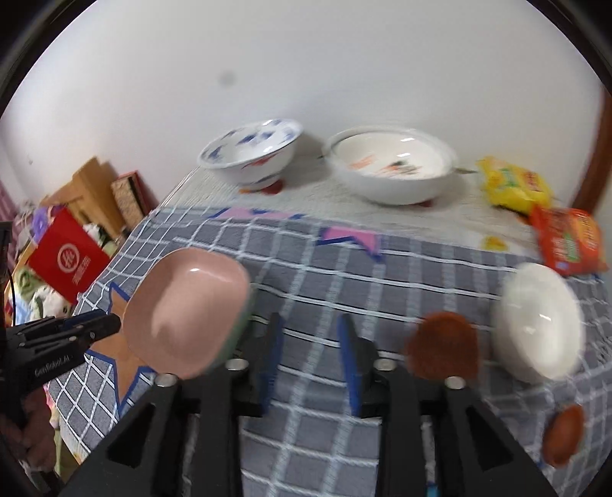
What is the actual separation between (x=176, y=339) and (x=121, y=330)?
10.3 cm

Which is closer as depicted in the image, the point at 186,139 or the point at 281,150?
the point at 281,150

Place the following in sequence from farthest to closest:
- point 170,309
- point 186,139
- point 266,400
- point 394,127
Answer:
point 186,139 → point 394,127 → point 170,309 → point 266,400

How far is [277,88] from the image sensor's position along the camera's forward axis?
355 mm

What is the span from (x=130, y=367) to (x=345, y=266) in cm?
29.5

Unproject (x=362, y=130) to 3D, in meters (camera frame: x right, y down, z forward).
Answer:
(0.090, -0.230, 0.366)

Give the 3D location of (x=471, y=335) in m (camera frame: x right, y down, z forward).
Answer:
(0.141, 0.065, 0.165)

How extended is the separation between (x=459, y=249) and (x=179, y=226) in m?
0.416

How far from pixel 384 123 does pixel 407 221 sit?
217mm

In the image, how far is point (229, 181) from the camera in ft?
1.125

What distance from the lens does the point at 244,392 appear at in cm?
6.7

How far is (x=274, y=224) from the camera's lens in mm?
297

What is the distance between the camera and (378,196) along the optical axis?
11.36 inches

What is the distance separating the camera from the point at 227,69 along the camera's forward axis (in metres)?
0.330

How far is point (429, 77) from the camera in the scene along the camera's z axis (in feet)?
0.893

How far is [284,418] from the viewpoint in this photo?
16.6 cm

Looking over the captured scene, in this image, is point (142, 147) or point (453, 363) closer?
point (453, 363)

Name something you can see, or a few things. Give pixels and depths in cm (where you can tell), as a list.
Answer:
- brown saucer (444, 346): 17.6 cm
- orange snack pack (570, 239)
- small white bowl (539, 321)
